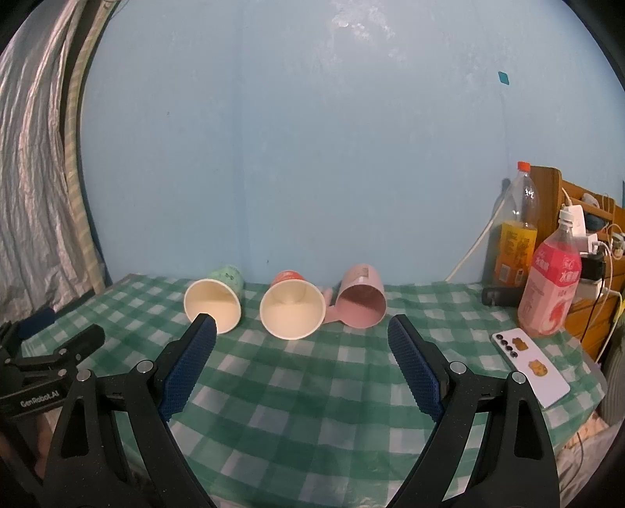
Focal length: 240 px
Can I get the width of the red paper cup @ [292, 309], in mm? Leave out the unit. 87
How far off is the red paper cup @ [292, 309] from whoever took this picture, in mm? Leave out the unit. 344
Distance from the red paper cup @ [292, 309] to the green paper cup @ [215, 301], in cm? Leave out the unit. 12.3
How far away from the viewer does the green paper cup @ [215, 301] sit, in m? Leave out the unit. 0.358
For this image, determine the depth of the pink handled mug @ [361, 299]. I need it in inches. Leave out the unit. 15.2
